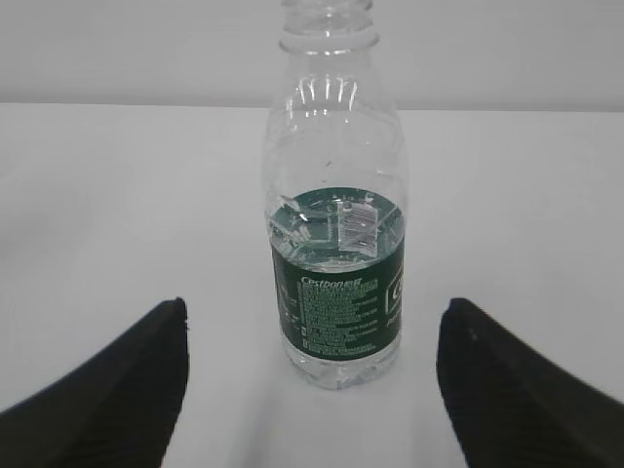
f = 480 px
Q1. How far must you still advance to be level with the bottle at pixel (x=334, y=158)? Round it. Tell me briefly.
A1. About 6 cm.

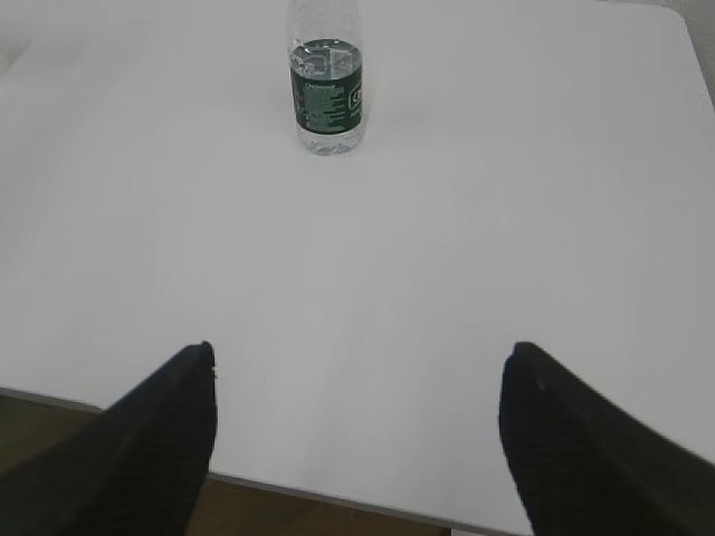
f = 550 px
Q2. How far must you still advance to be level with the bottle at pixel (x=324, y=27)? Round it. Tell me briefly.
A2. About 34 cm.

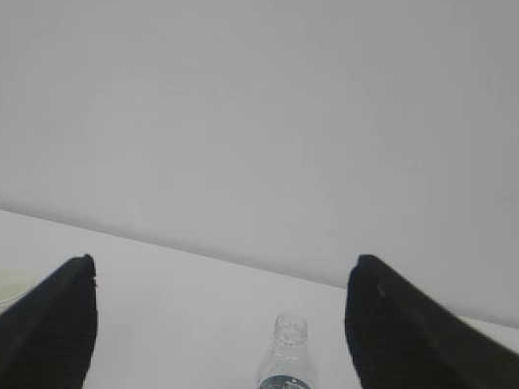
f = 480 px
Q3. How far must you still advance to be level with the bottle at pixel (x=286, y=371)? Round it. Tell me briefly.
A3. About 23 cm.

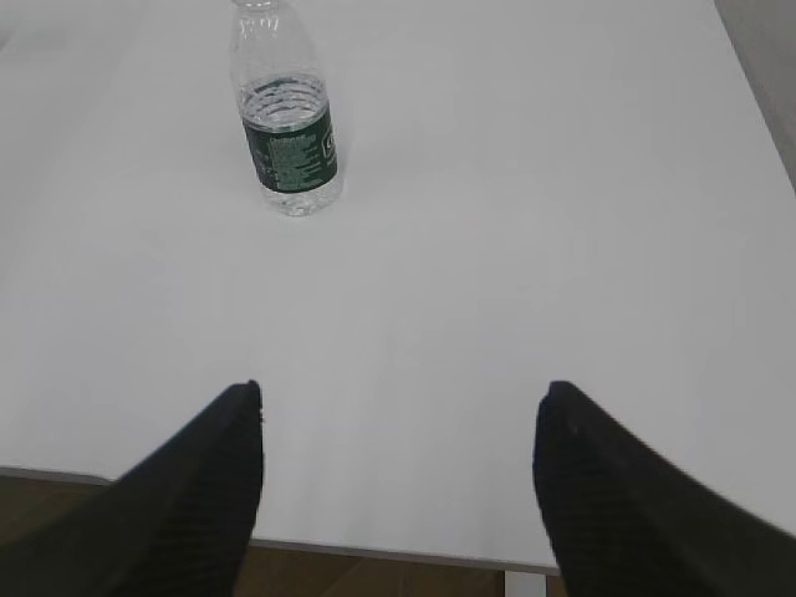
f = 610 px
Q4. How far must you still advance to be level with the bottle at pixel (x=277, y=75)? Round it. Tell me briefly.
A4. About 30 cm.

